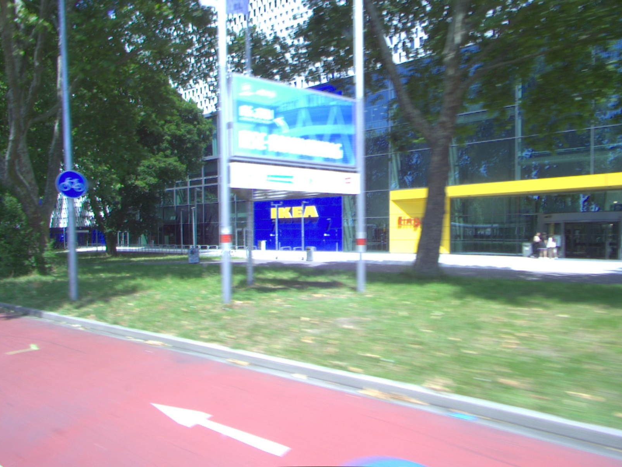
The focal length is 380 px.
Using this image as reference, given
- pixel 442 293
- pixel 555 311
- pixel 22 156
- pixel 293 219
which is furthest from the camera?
pixel 293 219

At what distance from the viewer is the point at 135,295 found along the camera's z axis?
8.41m

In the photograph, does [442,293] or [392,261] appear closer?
[442,293]

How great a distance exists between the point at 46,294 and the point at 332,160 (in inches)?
310

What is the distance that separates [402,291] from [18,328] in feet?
24.9

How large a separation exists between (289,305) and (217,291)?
278cm

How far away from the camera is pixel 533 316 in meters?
6.25

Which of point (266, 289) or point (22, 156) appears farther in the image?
point (22, 156)

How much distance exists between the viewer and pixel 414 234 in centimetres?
3132

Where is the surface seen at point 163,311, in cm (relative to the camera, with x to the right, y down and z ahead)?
(-275, 138, 717)

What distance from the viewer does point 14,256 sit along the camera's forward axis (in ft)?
43.5

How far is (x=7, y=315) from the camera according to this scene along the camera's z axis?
26.5 ft

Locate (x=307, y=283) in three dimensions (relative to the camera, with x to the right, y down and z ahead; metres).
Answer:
(-0.10, 1.40, 11.10)

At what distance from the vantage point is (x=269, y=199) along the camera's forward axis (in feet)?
33.6

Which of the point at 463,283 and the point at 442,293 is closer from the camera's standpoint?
the point at 442,293

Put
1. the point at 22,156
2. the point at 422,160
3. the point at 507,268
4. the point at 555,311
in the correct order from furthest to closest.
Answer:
1. the point at 422,160
2. the point at 507,268
3. the point at 22,156
4. the point at 555,311

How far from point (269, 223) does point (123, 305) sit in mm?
32199

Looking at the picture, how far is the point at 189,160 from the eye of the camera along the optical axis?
113ft

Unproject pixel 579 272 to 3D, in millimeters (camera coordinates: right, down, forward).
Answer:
(13164, 1832, 18297)

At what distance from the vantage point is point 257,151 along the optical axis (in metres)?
7.61

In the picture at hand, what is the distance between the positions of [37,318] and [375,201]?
48.7 m

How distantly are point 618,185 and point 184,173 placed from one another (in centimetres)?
3117

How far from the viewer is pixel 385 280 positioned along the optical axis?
11299mm
